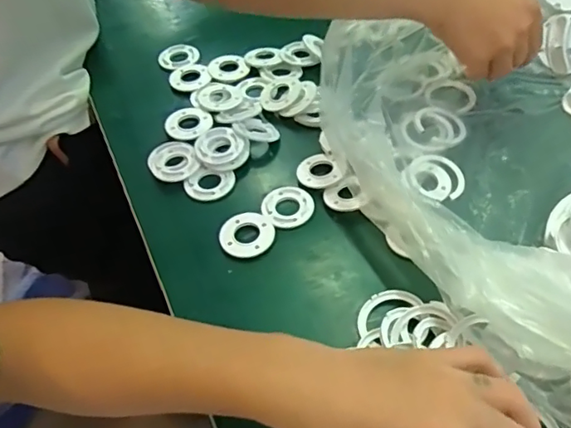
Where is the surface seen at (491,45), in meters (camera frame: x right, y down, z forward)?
(0.169, -0.139, 0.432)

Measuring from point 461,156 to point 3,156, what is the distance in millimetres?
453

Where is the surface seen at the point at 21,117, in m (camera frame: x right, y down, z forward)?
(-0.254, -0.094, 0.541)

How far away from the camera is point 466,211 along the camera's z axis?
45.5cm

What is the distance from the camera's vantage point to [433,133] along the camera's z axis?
49.8 cm

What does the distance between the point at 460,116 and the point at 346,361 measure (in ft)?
1.049

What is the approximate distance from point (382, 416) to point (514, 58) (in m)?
0.347

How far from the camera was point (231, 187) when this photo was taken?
0.488 m

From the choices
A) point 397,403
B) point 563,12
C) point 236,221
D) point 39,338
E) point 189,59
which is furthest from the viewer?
point 189,59

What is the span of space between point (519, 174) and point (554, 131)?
6.7 cm

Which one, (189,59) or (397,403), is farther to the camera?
(189,59)

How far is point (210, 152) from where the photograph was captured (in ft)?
1.652

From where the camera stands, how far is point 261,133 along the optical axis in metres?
0.507

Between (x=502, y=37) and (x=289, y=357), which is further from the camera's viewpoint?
(x=502, y=37)

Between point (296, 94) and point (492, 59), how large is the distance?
7.40 inches

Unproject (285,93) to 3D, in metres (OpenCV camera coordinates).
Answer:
(0.000, -0.122, 0.544)

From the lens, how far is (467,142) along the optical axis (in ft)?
1.640

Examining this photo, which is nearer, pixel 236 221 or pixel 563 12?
pixel 236 221

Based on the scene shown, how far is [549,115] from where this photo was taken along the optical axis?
20.36 inches

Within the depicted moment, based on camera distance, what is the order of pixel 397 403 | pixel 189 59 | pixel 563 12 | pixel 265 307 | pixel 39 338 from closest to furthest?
pixel 397 403 → pixel 39 338 → pixel 265 307 → pixel 563 12 → pixel 189 59

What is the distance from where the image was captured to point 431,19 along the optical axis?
436 millimetres

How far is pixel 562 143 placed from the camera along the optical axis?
49.0 cm

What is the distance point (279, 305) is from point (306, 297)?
0.022 meters
